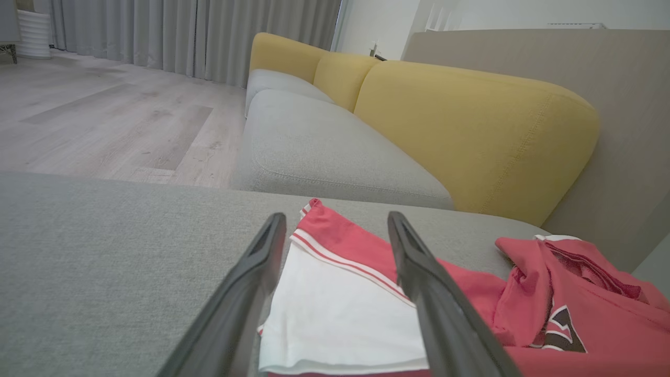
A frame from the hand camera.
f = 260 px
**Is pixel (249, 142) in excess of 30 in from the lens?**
Nope.

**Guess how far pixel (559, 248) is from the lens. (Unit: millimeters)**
363 mm.

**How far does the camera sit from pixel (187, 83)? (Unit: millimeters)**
2551 mm.

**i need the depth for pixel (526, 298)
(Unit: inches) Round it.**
10 in.

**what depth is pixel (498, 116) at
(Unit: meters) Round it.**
0.68 m.

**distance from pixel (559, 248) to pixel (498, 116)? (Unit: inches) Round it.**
18 in.

